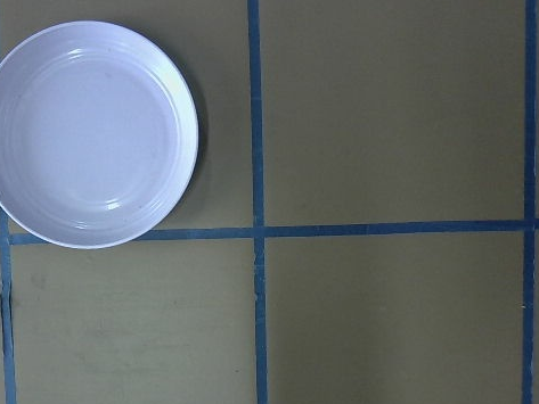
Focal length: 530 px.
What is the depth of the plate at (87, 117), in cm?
46.7
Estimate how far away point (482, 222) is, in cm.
47.1
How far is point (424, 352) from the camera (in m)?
0.481
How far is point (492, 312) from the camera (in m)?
0.475
